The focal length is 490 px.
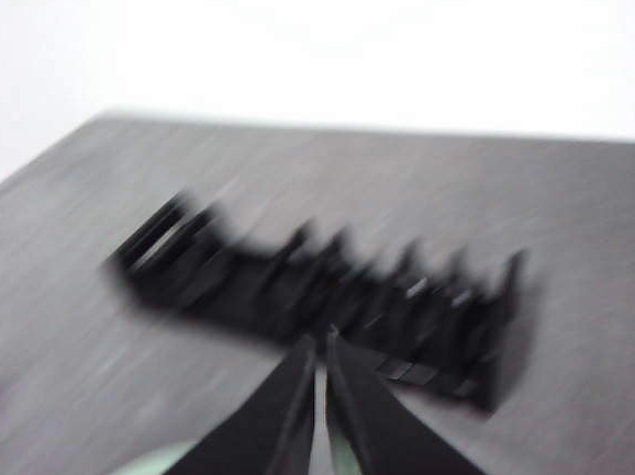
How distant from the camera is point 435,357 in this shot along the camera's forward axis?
1.418 ft

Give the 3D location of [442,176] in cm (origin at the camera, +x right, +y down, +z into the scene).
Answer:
(17.1, -8.4, 67.7)

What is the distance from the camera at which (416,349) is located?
44.6 centimetres

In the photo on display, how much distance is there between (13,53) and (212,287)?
2.839ft

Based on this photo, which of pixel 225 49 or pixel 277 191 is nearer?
pixel 277 191

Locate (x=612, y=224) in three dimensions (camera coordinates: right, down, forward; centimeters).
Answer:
(32.9, -1.5, 55.4)

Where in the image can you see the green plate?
(146,473)

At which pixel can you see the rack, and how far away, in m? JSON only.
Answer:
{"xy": [321, 294], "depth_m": 0.497}

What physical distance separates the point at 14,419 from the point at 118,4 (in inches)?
27.63

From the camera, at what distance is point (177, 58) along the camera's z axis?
88.9cm

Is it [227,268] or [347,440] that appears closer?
[347,440]

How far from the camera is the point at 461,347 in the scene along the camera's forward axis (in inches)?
17.25

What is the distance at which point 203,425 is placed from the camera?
1.476 feet

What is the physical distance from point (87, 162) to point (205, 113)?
230 millimetres

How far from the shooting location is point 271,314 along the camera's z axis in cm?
49.1

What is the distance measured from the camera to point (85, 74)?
101.4 centimetres

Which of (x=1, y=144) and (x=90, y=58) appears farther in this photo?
(x=1, y=144)

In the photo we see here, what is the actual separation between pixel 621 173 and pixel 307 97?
0.475 m

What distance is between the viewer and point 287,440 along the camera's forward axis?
0.262 feet
